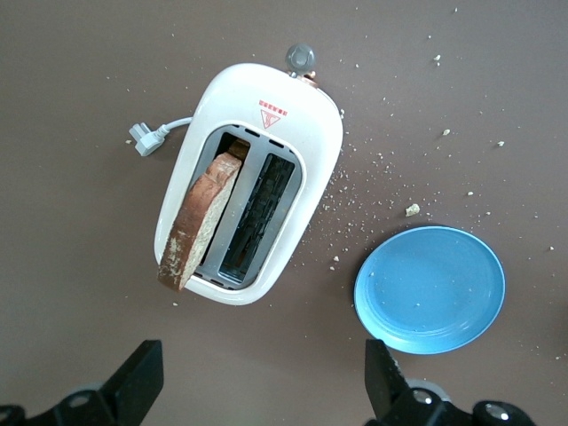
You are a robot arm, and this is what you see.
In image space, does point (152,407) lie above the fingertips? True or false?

False.

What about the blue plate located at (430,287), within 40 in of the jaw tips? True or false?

True.

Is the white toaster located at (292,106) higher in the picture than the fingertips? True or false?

True.

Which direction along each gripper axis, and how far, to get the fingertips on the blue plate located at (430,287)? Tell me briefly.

You'd move 8.3 in right, 2.6 in down and 12.3 in forward.

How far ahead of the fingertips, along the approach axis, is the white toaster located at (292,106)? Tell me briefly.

4.7 in more.

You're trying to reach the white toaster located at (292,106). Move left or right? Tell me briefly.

Looks like right.

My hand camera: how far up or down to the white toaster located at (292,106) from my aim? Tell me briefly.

Around 5.5 in up, I think.

